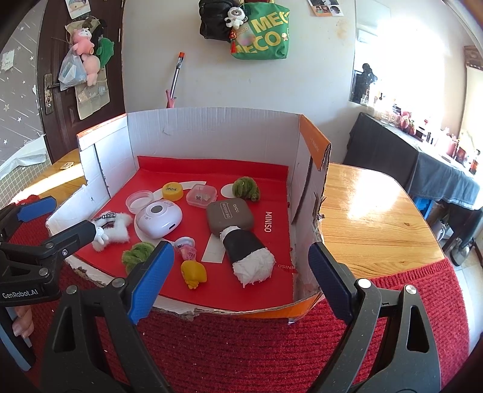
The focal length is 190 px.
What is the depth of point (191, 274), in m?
0.134
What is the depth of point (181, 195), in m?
0.243
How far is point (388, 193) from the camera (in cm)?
27.7
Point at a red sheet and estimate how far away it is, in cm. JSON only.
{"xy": [211, 172], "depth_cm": 28.4}
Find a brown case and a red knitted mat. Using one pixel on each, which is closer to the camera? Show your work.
Brown case: at (229, 216), depth ≈ 19.2 cm
Red knitted mat: at (241, 342), depth ≈ 10.8 cm
Depths: 10.8 < 19.2
Answer: red knitted mat
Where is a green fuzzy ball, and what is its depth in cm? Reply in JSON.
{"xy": [137, 253], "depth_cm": 13.7}
